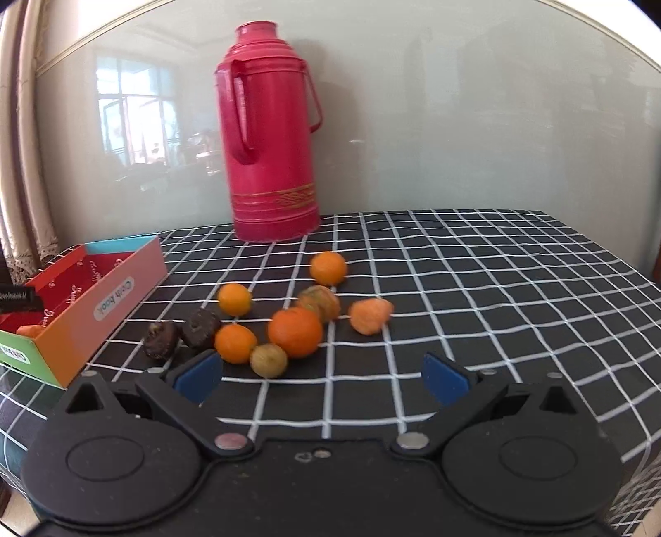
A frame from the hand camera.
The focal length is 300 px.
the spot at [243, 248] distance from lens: 45.6 centimetres
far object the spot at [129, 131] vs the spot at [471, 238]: the spot at [129, 131]
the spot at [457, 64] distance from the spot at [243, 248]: 53.0 centimetres
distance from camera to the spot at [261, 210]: 44.8 centimetres
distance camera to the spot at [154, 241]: 35.9 centimetres
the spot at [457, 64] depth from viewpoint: 44.4 centimetres
